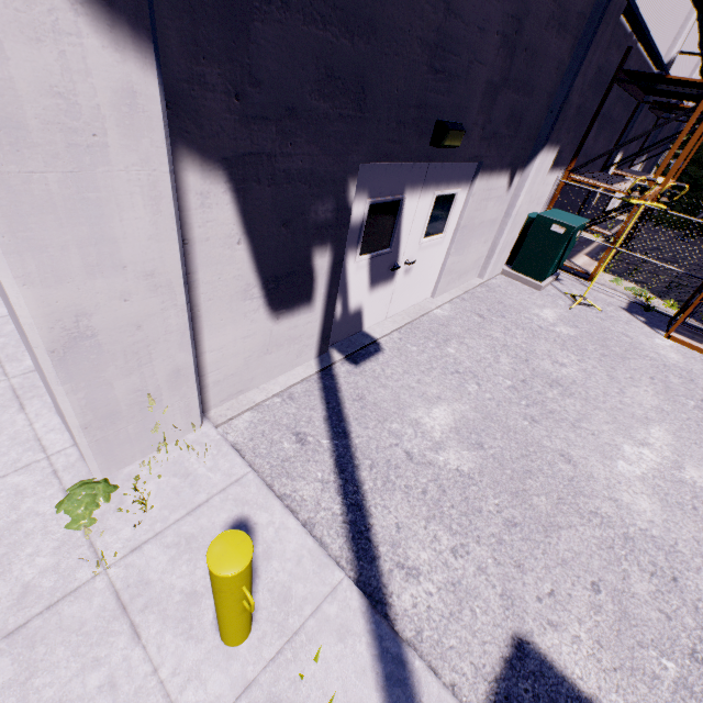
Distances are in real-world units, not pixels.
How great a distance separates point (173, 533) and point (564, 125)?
352 inches

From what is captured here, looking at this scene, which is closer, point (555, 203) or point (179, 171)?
point (179, 171)

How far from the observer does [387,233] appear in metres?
4.83

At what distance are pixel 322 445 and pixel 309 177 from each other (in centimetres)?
273

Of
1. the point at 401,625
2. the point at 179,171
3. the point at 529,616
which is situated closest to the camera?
the point at 179,171

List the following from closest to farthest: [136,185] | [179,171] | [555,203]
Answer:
[136,185]
[179,171]
[555,203]

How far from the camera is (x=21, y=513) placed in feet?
8.95

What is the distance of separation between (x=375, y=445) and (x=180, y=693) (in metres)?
2.51

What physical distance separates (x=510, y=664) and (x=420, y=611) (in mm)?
720

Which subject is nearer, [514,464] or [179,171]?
[179,171]

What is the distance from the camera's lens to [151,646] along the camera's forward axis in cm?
226

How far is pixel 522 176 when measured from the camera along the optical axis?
7.02 m

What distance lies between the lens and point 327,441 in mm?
3955

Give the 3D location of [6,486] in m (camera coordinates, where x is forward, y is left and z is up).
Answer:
(2.86, 2.81, -1.10)

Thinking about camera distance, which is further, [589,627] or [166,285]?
[589,627]

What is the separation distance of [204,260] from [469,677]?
12.3 ft

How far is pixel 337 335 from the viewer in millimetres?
5246

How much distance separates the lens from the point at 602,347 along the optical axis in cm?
684

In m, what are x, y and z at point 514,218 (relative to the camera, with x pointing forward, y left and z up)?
(7.48, -3.47, 2.84)

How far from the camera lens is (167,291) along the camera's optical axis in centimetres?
258

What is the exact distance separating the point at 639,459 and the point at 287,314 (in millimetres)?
4897

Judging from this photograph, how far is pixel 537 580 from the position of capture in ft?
10.4

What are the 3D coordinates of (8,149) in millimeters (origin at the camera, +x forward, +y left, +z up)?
(1632, 1594, 936)
